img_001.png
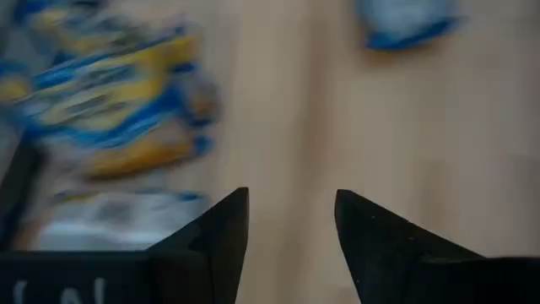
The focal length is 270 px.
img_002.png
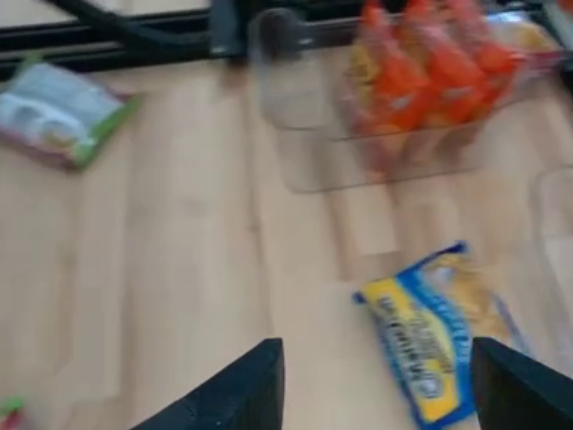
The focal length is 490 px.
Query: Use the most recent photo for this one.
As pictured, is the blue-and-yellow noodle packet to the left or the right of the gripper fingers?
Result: right
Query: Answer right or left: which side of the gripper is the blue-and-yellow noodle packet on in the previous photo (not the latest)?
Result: right
